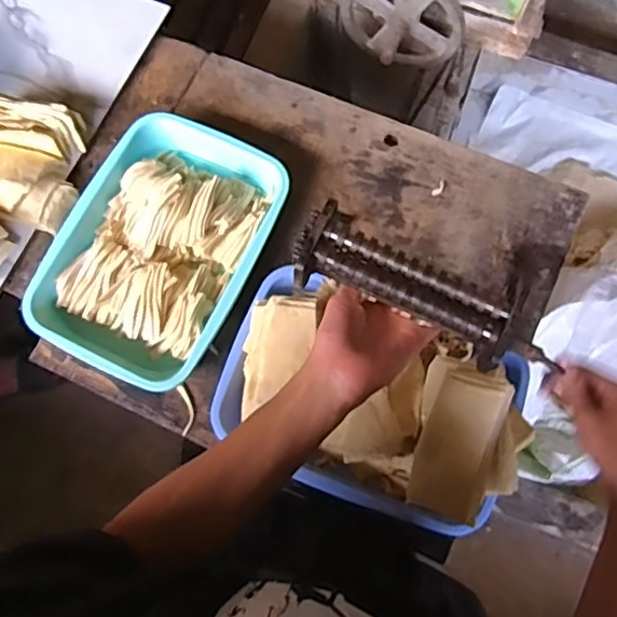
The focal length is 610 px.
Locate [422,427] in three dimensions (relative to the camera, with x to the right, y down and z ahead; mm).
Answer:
(112, 118, 605)

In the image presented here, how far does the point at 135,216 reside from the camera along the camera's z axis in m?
0.739

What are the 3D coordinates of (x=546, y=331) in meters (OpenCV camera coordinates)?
(0.484, 0.047, 1.247)

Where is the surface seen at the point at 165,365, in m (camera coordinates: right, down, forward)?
(-0.165, 0.065, 0.705)

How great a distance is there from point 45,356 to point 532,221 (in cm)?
60.3

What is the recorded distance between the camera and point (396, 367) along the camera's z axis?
49.0 cm

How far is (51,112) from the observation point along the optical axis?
72.6 centimetres

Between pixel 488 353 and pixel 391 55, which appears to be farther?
pixel 391 55

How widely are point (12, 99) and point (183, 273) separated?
0.286m

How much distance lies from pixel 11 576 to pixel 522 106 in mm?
1650

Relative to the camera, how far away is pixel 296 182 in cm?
78.3

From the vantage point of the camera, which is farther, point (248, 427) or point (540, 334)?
point (540, 334)

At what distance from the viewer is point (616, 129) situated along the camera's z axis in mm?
1608

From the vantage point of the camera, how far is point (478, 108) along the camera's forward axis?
67.26 inches

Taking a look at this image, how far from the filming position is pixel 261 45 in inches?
43.32

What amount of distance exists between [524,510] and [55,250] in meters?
1.075

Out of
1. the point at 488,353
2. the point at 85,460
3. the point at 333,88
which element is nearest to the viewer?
the point at 488,353

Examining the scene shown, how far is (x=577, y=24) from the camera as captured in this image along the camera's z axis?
1.869 metres

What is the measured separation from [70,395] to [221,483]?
4.224 ft

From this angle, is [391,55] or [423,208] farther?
[391,55]

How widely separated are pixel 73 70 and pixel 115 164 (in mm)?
182

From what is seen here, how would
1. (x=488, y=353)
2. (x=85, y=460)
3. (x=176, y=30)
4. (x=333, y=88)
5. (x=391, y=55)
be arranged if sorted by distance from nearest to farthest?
(x=488, y=353) < (x=391, y=55) < (x=333, y=88) < (x=176, y=30) < (x=85, y=460)

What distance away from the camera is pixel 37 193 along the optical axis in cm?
73.6
